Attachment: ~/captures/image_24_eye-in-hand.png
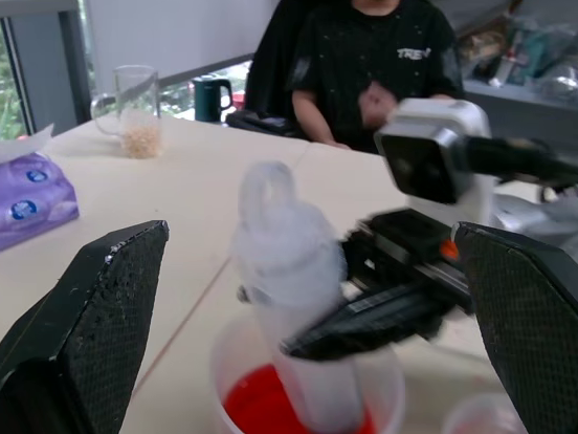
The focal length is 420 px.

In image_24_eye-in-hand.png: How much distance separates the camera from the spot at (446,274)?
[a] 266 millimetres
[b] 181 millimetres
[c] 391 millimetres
b
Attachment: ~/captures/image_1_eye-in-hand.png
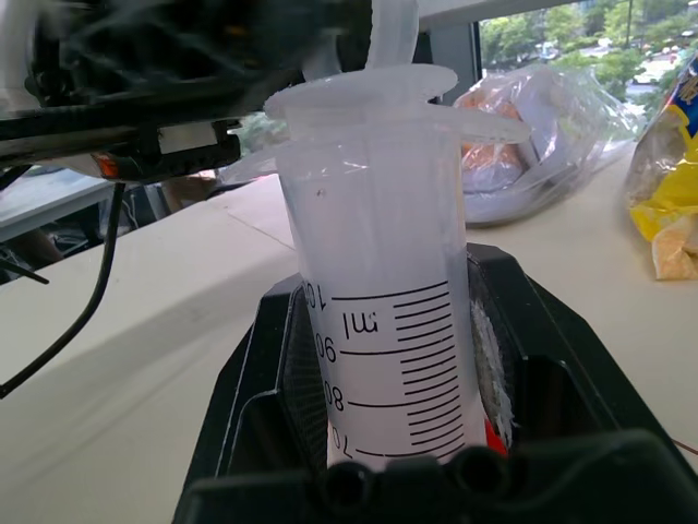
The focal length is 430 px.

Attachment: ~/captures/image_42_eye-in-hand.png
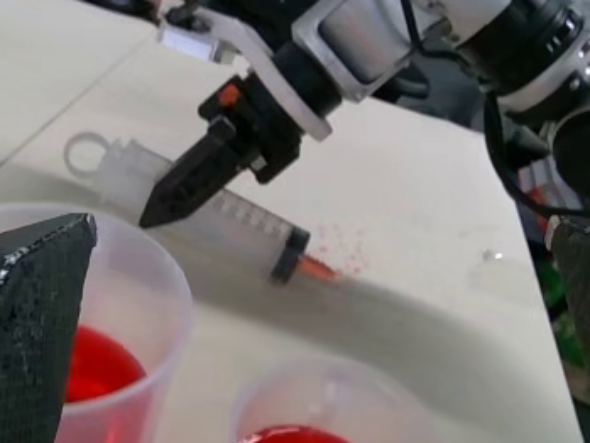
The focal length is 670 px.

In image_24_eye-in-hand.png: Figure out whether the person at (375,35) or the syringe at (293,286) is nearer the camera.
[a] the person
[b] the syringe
b
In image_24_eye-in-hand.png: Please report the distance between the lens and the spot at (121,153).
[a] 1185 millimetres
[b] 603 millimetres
b
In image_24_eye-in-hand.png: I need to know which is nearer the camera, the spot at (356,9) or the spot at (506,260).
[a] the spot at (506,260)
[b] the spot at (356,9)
a
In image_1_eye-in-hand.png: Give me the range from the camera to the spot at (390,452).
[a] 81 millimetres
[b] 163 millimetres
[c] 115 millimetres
a
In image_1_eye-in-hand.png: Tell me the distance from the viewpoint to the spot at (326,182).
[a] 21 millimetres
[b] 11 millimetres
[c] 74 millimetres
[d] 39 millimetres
c
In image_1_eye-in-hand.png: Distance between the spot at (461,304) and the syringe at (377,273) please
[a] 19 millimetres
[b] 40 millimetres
a
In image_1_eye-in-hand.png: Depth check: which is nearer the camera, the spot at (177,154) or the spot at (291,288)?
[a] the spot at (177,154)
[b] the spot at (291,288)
b
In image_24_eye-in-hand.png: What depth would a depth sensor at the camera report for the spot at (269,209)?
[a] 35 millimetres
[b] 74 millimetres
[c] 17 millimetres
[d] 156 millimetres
d
